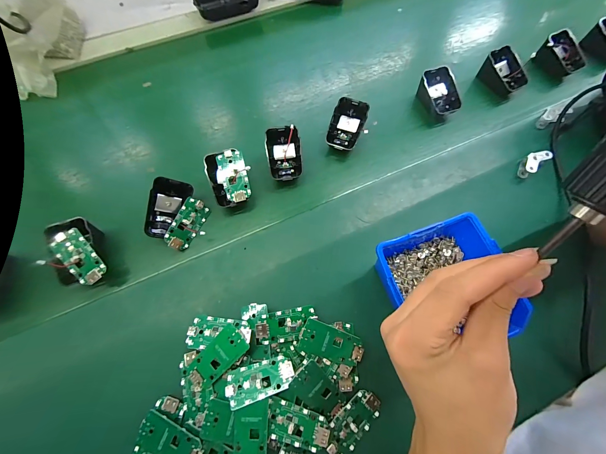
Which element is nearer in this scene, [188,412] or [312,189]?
[188,412]

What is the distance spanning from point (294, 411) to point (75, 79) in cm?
56.8

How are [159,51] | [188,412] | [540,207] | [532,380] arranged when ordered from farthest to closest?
[159,51]
[540,207]
[532,380]
[188,412]

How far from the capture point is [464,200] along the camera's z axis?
0.34m

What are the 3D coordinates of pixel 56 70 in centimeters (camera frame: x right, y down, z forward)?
(-39.8, -25.4, 41.9)

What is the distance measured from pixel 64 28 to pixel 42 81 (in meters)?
0.10

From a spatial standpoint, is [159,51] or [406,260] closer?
[406,260]

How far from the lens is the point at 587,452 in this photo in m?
0.18

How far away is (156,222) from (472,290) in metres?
0.32

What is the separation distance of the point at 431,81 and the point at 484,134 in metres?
0.11

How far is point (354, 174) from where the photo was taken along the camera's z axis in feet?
1.17

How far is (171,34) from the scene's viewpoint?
18.03 inches

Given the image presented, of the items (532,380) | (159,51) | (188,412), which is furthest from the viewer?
(159,51)

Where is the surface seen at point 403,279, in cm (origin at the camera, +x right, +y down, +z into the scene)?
(10.6, 5.5, 27.2)

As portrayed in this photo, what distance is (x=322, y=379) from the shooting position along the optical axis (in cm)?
24.7

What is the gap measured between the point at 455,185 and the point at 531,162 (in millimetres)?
104

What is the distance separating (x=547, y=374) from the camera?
0.900 ft

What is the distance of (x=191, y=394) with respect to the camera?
0.25 meters

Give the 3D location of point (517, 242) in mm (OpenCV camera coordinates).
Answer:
(265, 20, 321)

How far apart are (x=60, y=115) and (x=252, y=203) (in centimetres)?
34.5

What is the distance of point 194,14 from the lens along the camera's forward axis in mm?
471

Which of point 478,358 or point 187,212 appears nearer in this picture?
point 478,358

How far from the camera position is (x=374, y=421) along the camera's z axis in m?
0.25
